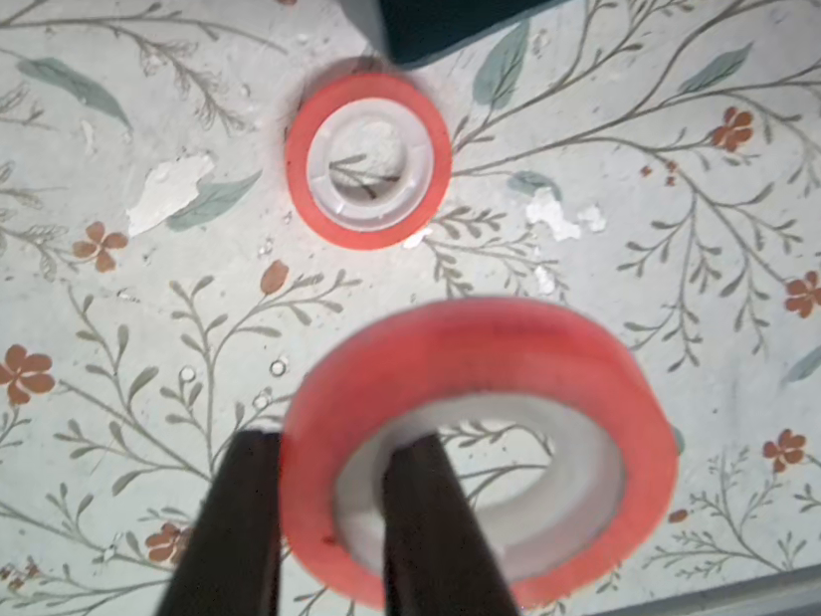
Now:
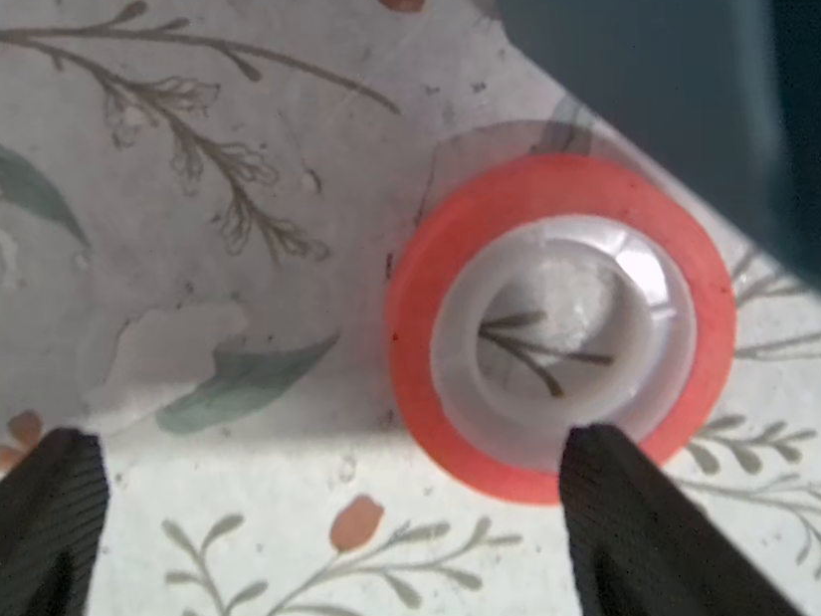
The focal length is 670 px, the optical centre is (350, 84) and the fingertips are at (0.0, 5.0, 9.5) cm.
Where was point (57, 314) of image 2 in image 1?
[113, 167]
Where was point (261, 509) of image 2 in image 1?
[223, 272]
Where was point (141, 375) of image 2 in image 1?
[158, 198]
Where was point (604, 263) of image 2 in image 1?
[392, 127]
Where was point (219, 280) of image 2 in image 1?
[199, 144]
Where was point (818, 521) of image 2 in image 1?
[513, 263]
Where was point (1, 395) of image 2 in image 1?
[82, 213]
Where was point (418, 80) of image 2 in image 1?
[296, 38]
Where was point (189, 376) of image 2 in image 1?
[183, 198]
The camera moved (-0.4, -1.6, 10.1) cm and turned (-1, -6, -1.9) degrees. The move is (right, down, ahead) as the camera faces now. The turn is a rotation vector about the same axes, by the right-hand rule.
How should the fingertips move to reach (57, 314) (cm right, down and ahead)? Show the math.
In image 1: (113, 167)
Lens distortion: small
Without the rotation = (113, 167) rotated by (1, 6, 1.9) degrees = (187, 146)
Parallax in y = 146 − 314 = -168 px
Pixels from centre = 146 − 84 = 62 px
Depth = (focal length × move down − pixels from centre × move ahead) ÷ parallax = (670 × (-1.6) − 62 × 10.1) ÷ (-168) = (-1072 − 626.2) ÷ (-168) = -1698.2 ÷ (-168) = 10.1 cm
Right of the camera ≈ -4.4 cm
Down from the camera ≈ 3.3 cm
From the fingertips = (right, down, depth) − fingertips = (-4.4, 3.3, 10.1) − (0.0, 5.0, 9.5) = (-4.4, -1.7, 0.6) cm
Would closing now pinch that exact spot? maybe
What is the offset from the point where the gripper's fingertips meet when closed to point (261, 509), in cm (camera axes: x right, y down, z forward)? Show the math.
In image 1: (223, 272)
Lens distortion: small
Without the rotation = (223, 272) rotated by (1, 6, 1.9) degrees = (289, 254)
Parallax in y = 254 − 509 = -255 px
Pixels from centre = 254 − 84 = 170 px
Depth = (focal length × move down − pixels from centre × move ahead) ÷ parallax = (670 × (-1.6) − 170 × 10.1) ÷ (-255) = (-1072 − 1717) ÷ (-255) = -2789 ÷ (-255) = 10.9 cm
Right of the camera ≈ -1.4 cm
Down from the camera ≈ 6.5 cm
From the fingertips = (right, down, depth) − fingertips = (-1.4, 6.5, 10.9) − (0.0, 5.0, 9.5) = (-1.4, 1.5, 1.4) cm
Would closing now pinch that exact spot? no
